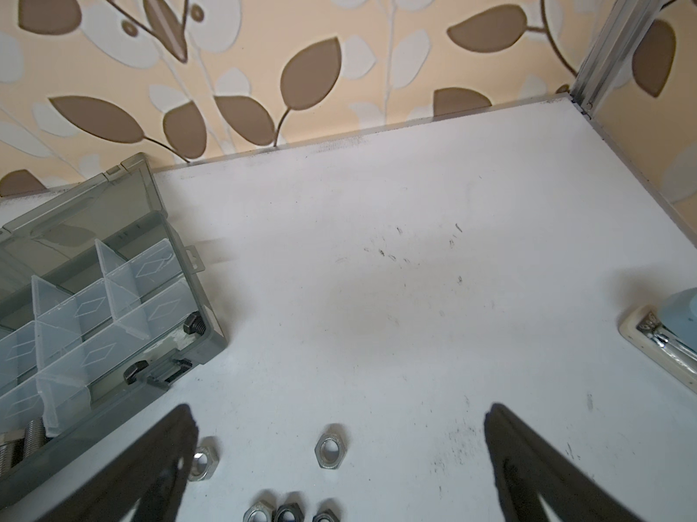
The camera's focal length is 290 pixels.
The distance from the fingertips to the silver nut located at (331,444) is 20.1 cm.
